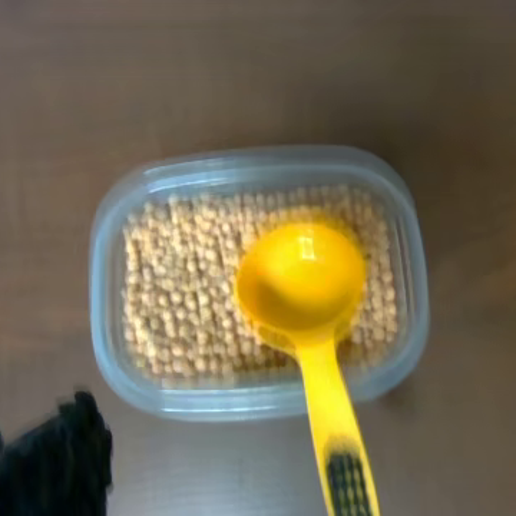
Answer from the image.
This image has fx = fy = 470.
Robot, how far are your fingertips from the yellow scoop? 0.146 m
